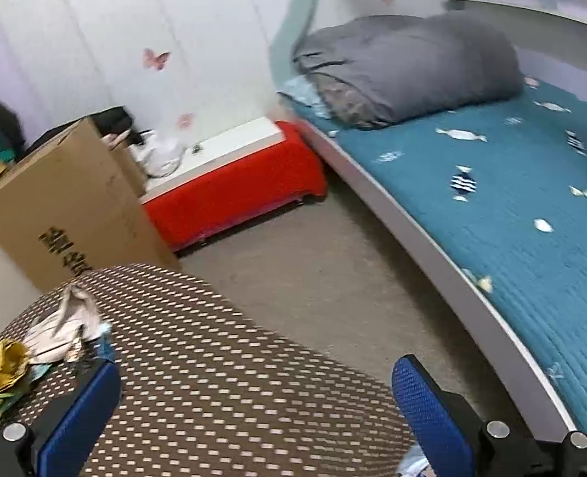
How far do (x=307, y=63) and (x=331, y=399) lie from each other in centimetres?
139.9

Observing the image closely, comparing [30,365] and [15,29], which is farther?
[15,29]

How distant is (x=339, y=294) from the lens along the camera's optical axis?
1195 millimetres

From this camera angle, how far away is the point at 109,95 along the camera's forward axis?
1.351m

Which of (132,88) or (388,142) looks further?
(132,88)

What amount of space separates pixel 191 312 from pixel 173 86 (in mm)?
1459

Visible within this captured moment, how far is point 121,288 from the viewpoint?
0.385 meters

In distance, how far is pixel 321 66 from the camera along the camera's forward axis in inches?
48.79

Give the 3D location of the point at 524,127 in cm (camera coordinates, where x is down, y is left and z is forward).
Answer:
(-40.6, -82.7, 95.0)

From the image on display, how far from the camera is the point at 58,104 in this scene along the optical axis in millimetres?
1263

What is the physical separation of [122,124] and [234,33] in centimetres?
67.8

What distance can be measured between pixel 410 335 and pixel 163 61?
1537 millimetres

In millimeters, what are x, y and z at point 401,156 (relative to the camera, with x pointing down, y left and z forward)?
(-251, -330, 970)

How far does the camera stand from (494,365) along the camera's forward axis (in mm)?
573

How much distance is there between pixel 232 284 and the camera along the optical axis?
137.9 centimetres

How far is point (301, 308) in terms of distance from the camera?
1190 millimetres

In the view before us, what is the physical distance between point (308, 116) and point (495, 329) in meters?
1.147

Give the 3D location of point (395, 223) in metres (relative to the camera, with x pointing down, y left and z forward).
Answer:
(-0.044, -0.283, 0.911)

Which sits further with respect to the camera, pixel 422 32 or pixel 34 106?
pixel 34 106

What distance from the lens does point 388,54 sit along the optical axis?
107.6 centimetres

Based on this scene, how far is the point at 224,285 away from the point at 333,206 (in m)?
0.624
